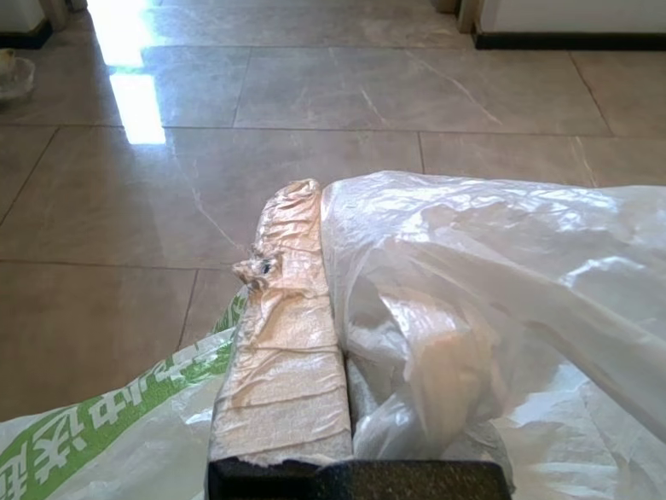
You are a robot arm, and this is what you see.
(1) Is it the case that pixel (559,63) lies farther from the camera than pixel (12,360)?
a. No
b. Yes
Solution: b
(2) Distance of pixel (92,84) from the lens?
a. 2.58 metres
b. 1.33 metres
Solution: b
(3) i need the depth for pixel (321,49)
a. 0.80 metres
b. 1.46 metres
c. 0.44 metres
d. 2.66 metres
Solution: b
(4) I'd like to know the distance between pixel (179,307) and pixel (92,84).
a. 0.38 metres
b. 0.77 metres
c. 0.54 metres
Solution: b
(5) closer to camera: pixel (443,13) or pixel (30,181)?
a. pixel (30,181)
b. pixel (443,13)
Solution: a
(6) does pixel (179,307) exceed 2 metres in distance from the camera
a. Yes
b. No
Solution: b
